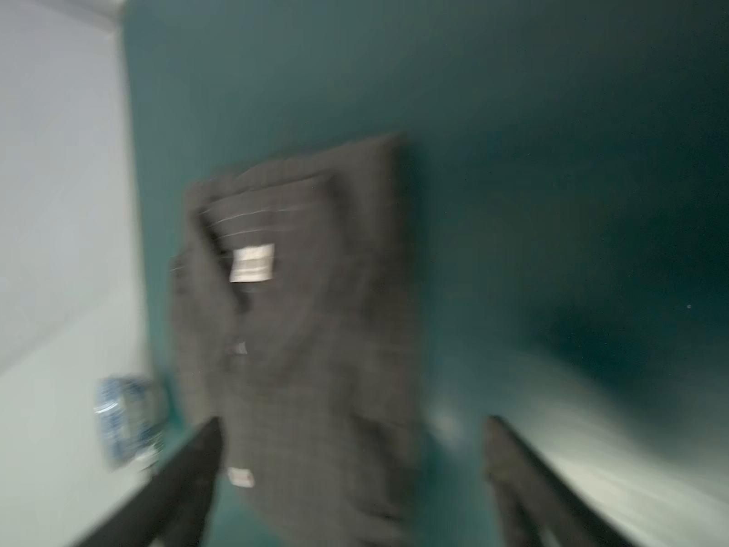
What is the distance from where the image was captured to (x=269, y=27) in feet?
0.733

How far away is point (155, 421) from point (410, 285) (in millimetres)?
466

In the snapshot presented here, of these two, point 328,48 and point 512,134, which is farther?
point 328,48

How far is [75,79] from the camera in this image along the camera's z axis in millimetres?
444

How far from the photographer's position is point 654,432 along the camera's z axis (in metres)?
0.105

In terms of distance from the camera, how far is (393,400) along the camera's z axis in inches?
6.74

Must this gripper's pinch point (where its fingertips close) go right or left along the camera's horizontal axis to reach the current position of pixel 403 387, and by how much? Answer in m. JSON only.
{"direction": "right", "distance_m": 0.025}

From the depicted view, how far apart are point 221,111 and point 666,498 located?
0.357m

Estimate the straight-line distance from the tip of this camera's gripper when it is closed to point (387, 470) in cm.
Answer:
10.0

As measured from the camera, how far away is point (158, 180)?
407 mm

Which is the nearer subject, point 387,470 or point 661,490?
point 661,490

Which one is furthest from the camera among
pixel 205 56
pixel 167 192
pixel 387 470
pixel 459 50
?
pixel 167 192

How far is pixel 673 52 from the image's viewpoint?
0.313 ft

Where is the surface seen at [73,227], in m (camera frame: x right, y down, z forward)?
(-0.435, -0.064, 0.435)

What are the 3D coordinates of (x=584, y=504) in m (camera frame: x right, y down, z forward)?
(0.047, 0.046, 0.068)

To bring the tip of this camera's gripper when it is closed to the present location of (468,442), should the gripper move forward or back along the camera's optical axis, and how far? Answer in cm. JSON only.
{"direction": "forward", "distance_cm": 5.2}

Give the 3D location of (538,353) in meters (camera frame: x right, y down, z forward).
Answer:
(0.069, 0.029, 0.125)

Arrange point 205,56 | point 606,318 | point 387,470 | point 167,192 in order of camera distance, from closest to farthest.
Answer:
point 606,318, point 387,470, point 205,56, point 167,192

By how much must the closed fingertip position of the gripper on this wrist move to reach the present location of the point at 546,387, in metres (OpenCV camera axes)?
(0.076, -0.007, 0.029)

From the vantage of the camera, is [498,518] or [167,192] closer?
[498,518]

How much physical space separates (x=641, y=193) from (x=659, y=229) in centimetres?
1.2

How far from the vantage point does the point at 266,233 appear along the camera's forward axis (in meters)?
0.214

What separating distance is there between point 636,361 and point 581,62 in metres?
0.098

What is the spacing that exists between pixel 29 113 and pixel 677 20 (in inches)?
26.28

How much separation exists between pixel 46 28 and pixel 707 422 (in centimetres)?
75.7

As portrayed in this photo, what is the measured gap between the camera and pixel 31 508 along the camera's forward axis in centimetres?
40.2

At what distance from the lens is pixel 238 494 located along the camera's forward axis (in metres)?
0.299
